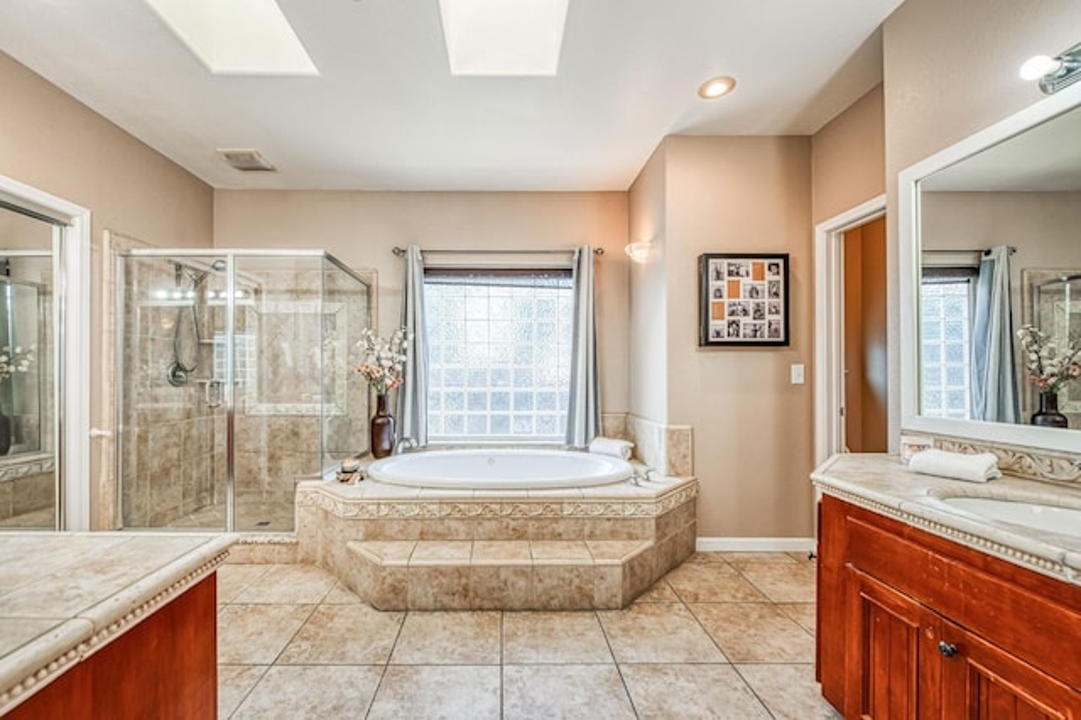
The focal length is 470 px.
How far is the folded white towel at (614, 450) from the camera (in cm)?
338.1
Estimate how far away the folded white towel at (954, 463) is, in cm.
141.7
